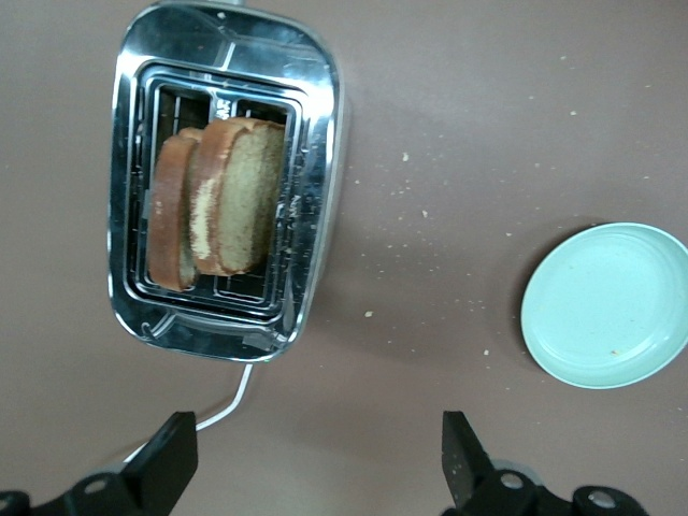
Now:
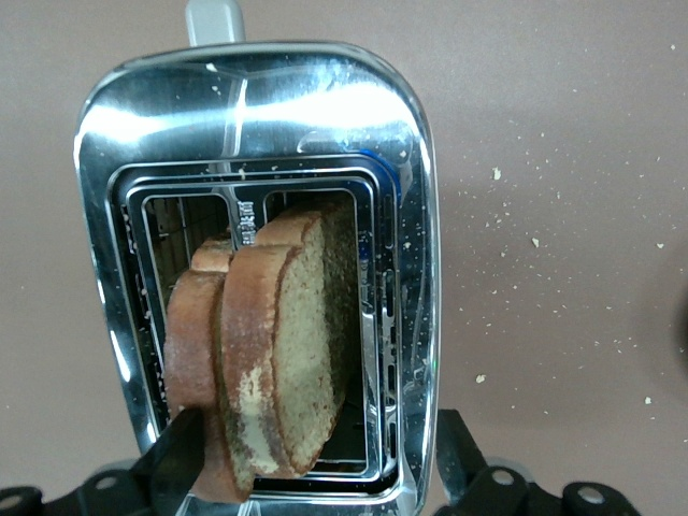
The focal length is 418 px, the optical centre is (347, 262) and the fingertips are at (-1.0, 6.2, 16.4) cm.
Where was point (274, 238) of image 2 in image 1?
[237, 121]
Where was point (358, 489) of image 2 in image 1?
[254, 316]
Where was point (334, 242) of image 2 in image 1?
[273, 149]
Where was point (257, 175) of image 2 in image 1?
[234, 87]
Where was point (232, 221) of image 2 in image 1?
[212, 111]
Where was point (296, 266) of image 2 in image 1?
[246, 139]
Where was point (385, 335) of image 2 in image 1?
[290, 211]
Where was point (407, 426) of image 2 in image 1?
[295, 271]
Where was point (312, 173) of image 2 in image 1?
[267, 93]
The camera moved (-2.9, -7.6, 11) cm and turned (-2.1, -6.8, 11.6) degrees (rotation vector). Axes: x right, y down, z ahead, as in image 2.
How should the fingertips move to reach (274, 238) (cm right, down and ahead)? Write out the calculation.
Same point in image 1: (237, 121)
Lens distortion: small
Corrected for the turn = (237, 121) rotated by (2.1, 6.8, -11.6) degrees = (260, 128)
Shift in y = 128 − 238 = -110 px
Pixels from centre = 128 − 262 = -134 px
Depth = (focal length × move down − pixels from centre × move ahead) / shift = (418 × (-7.6) − (-134) × 11) / (-110) = (-3176.8 − (-1474)) / (-110) = -1702.8 / (-110) = 15.5 cm
Right of the camera = (x − centre x) × depth / focal length = (274 − 347) × 15.5 / 418 = -2.7 cm
Down from the camera = (y − centre y) × depth / focal length = (238 − 262) × 15.5 / 418 = -0.9 cm
Offset = (right, down, depth) − fingertips = (-2.7, -0.9, 15.5) − (-1.0, 6.2, 16.4) = (-1.7, -7.1, -0.9) cm
Would closing now pinch that exact spot? no
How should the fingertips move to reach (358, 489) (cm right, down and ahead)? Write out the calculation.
Same point in image 1: (254, 316)
Lens distortion: small
Corrected for the turn = (254, 316) rotated by (2.1, 6.8, -11.6) degrees = (316, 312)
Shift in y = 312 − 489 = -177 px
Pixels from centre = 312 − 262 = 50 px
Depth = (focal length × move down − pixels from centre × move ahead) / shift = (418 × (-7.6) − 50 × 11) / (-177) = (-3176.8 − 550) / (-177) = -3726.8 / (-177) = 21.1 cm
Right of the camera = (x − centre x) × depth / focal length = (358 − 347) × 21.1 / 418 = 0.6 cm
Down from the camera = (y − centre y) × depth / focal length = (489 − 262) × 21.1 / 418 = 11.5 cm
Offset = (right, down, depth) − fingertips = (0.6, 11.5, 21.1) − (-1.0, 6.2, 16.4) = (1.6, 5.3, 4.7) cm
Would closing now pinch that exact spot? no
